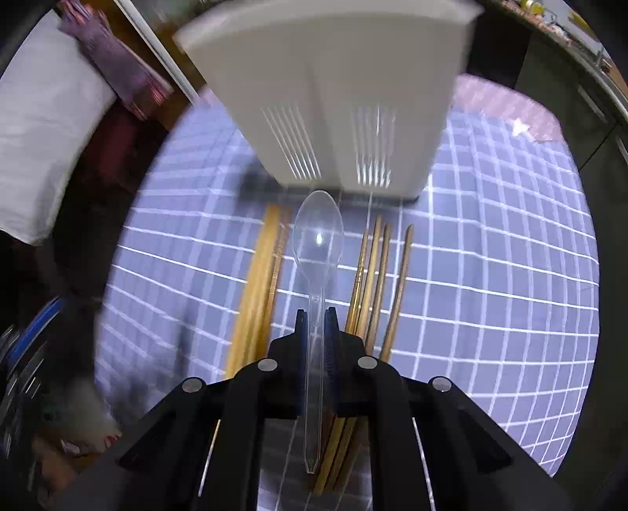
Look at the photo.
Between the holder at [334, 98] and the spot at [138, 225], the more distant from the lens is the spot at [138, 225].
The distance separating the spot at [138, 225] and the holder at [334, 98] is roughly 11.4 inches.
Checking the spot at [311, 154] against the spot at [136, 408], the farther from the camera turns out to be the spot at [136, 408].
